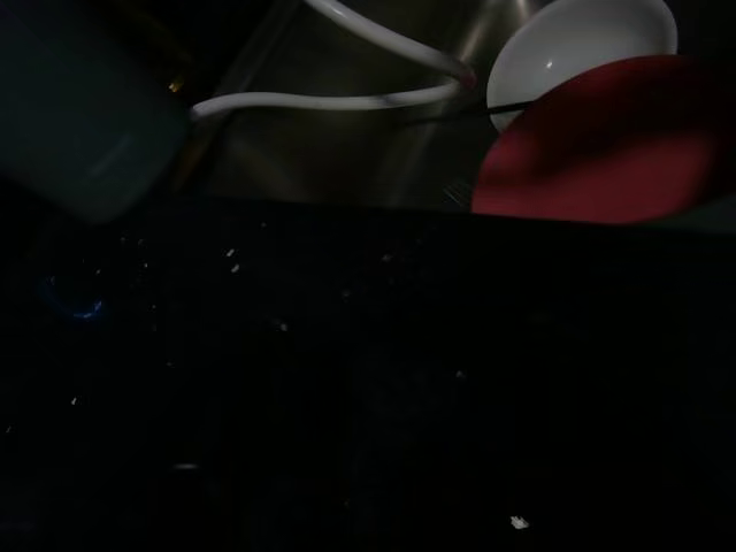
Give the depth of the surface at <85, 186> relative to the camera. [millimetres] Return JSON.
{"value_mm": 291}
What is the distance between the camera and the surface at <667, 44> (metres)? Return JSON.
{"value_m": 0.386}
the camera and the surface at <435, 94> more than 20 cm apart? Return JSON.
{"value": true}
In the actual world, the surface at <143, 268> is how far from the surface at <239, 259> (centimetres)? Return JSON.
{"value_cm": 5.5}
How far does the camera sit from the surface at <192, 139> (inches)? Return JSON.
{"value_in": 13.4}
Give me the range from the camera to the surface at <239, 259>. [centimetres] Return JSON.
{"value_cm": 16.9}
